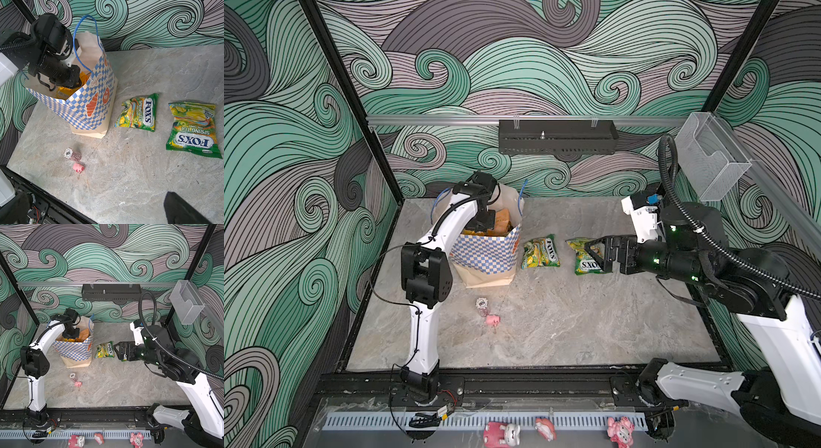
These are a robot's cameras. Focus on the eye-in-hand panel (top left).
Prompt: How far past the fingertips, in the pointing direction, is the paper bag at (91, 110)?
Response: approximately 323 mm

